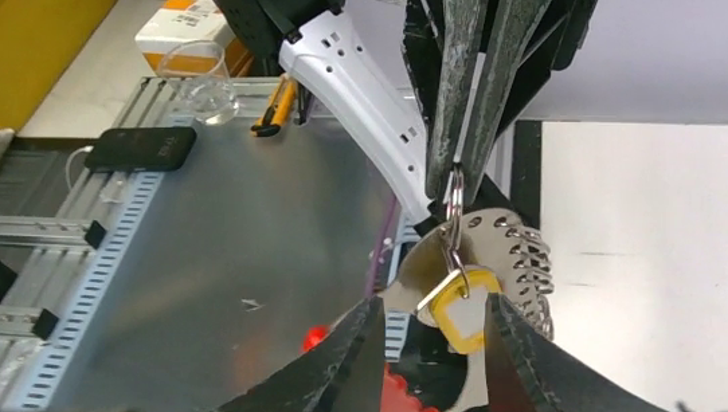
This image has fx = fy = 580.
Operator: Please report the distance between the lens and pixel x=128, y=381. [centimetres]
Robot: 63.0 centimetres
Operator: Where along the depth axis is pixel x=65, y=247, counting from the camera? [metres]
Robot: 0.766 metres
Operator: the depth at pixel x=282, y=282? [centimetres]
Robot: 66.8 centimetres
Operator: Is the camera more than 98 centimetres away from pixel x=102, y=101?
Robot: yep
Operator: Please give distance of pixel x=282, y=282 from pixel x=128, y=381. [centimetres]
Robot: 18.7 centimetres
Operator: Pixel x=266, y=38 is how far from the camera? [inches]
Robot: 20.0 inches
